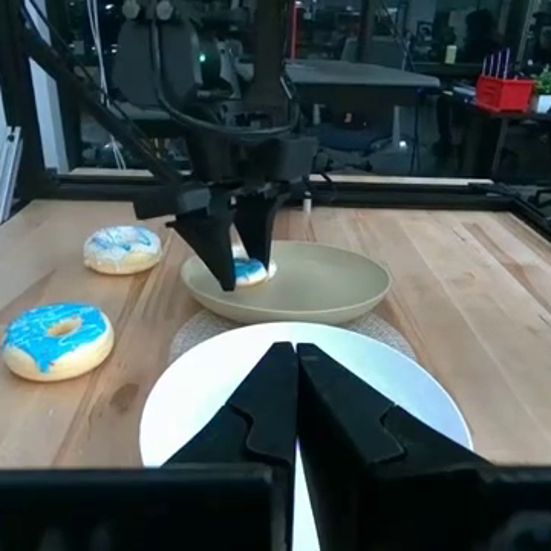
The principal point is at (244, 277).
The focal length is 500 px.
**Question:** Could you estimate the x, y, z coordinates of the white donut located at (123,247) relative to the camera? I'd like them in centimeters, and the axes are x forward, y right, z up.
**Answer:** [53.1, -13.7, 3.3]

